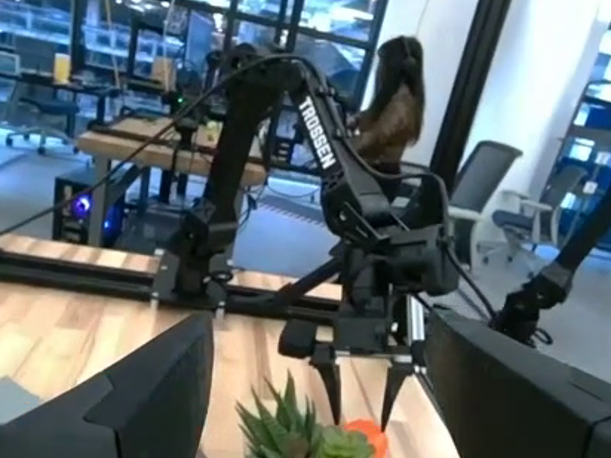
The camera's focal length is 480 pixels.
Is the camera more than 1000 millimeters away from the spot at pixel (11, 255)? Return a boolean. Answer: false
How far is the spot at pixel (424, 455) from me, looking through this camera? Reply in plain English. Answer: The depth of the spot at pixel (424, 455) is 575 millimeters.
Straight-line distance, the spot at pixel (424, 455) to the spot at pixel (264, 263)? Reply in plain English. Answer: Measured point to point, the spot at pixel (424, 455) and the spot at pixel (264, 263) are 2548 millimeters apart.
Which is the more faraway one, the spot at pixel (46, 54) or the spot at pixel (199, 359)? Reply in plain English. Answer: Of the spot at pixel (46, 54) and the spot at pixel (199, 359), the more remote from the camera is the spot at pixel (46, 54).
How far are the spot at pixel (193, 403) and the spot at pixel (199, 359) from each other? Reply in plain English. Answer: The 3D distance between the spot at pixel (193, 403) and the spot at pixel (199, 359) comes to 8 millimeters.
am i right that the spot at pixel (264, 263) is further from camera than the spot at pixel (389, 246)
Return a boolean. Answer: true
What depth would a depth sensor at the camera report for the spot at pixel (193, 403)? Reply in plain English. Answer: Looking through the camera, the spot at pixel (193, 403) is about 86 millimeters away.
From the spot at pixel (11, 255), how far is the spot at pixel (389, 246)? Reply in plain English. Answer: distance from the spot at pixel (11, 255) to the spot at pixel (389, 246) is roughly 625 millimeters
